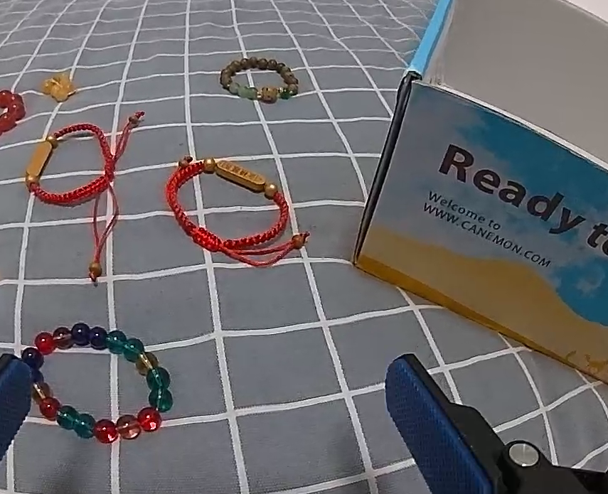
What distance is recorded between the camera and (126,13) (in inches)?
15.67

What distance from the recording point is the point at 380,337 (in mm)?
201

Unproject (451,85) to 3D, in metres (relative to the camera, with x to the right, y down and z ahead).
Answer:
(0.137, -0.140, 0.357)

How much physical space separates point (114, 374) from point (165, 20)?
0.368 m

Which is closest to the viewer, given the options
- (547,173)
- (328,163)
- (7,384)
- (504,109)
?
(7,384)

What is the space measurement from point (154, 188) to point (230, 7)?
0.299 meters

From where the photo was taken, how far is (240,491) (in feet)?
0.477

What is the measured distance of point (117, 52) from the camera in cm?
33.4

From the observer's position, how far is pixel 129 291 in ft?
0.638

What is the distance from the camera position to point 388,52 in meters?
0.389

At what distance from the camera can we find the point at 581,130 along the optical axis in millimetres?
325

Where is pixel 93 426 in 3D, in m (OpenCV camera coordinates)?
(-0.082, 0.074, 0.151)

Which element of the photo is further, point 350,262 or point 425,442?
point 350,262

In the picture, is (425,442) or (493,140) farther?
(493,140)

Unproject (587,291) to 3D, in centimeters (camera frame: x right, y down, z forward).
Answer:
(13.4, 2.1, 17.3)

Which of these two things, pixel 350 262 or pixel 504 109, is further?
pixel 504 109

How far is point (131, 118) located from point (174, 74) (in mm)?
77

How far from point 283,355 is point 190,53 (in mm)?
275

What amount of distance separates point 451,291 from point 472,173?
0.237 feet

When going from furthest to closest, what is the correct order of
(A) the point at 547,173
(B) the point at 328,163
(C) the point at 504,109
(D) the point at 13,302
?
(C) the point at 504,109, (B) the point at 328,163, (D) the point at 13,302, (A) the point at 547,173

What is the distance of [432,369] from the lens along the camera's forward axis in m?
0.192

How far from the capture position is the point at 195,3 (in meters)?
0.429

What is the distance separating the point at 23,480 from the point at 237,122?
9.47 inches
